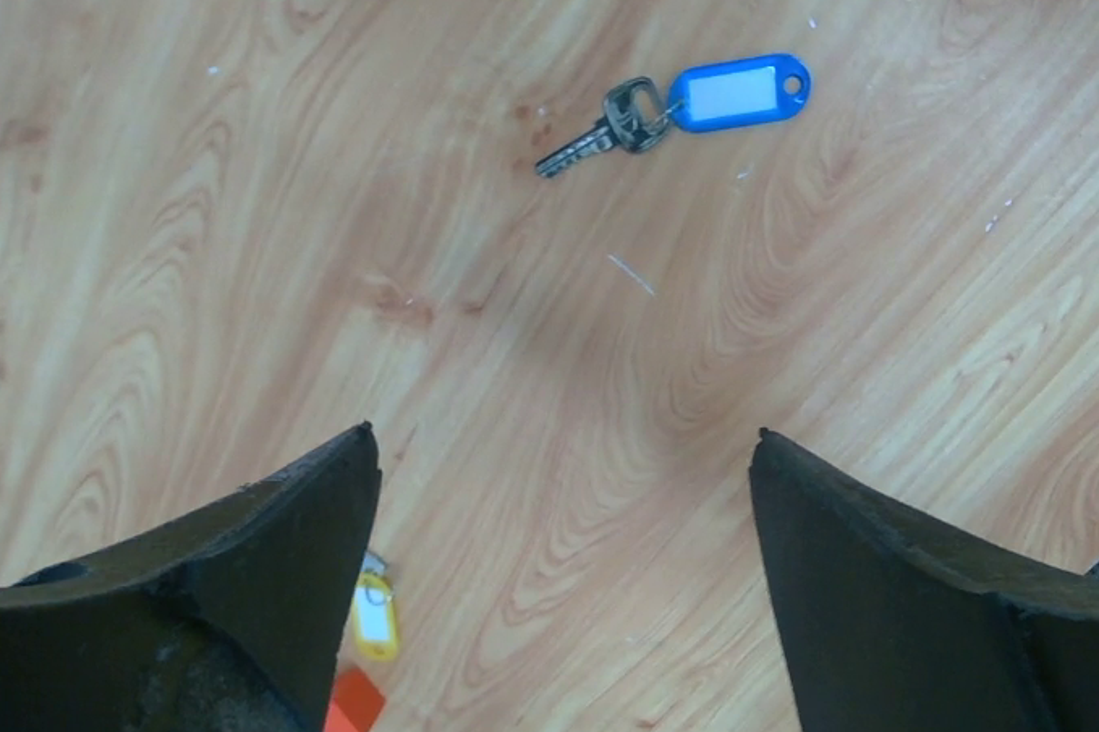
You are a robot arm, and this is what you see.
> In a per-half count of items, which half's total, right or left, does the blue key at [751, 91] not add to?
left
> Is the yellow-tagged key at [374, 611]'s pixel column index in the image lower than the blue key at [751, 91]'s?
yes
> Suppose the image is mirrored across its horizontal midline. Is the yellow-tagged key at [374, 611] then right or left of centre?
left
